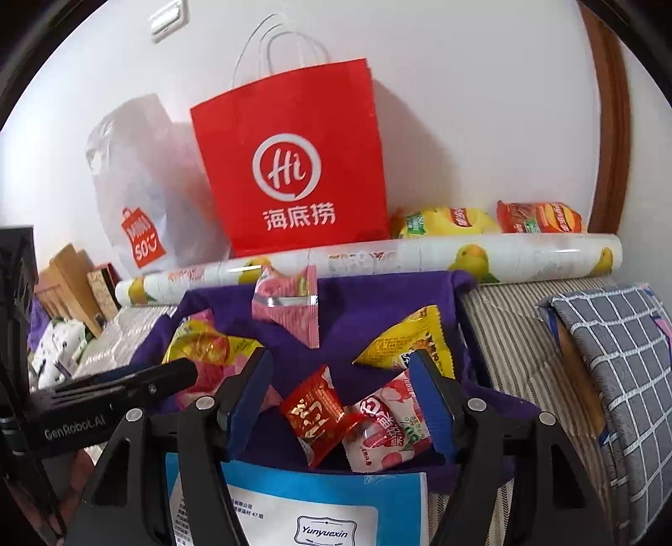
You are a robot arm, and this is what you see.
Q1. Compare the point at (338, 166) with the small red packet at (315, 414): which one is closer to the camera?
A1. the small red packet at (315, 414)

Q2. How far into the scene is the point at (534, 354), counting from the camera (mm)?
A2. around 197 mm

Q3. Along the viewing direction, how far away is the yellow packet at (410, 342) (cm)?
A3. around 18.2 cm

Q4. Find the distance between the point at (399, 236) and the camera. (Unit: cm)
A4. around 33.1 cm

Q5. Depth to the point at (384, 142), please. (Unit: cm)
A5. around 34.5 cm

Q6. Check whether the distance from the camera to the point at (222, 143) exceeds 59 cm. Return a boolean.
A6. false

